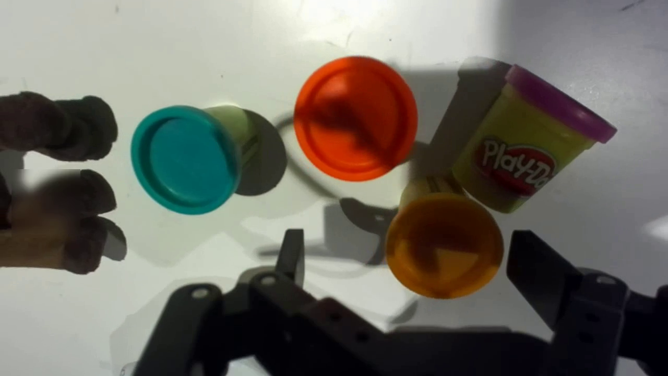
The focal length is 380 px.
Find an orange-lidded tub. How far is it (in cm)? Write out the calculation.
Pixel: (444, 256)
Opposite edges: (398, 281), (478, 203)
Size in pixels = sqrt((478 - 398)**2 + (281 - 203)**2) = 112 px
Actual size ~ 5.1 cm
Distance from the camera = focal length * actual size / size in pixels = 380 * 5.1 / 112 = 17.3 cm
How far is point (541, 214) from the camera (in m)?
0.213
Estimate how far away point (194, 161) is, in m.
0.178
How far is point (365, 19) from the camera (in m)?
0.191
